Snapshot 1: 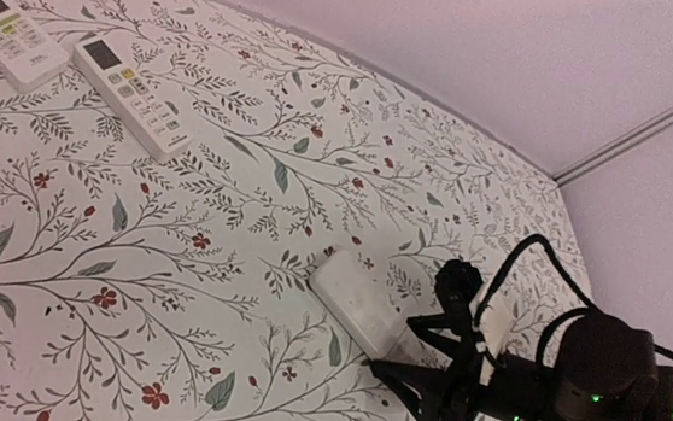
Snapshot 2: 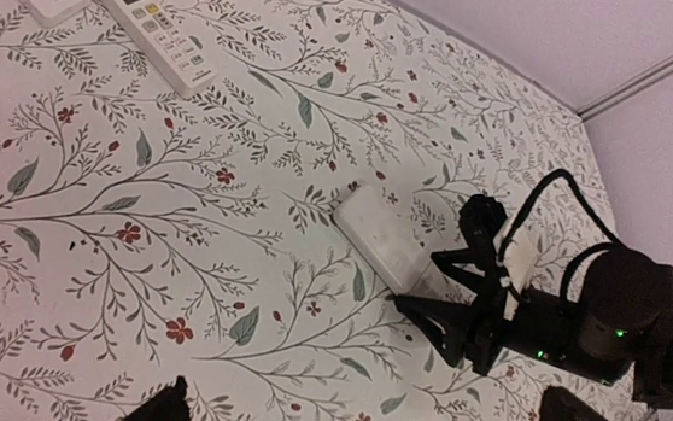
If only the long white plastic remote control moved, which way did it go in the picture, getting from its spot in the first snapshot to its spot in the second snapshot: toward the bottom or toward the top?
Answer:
Toward the top
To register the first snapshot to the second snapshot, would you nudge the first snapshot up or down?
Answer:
Up
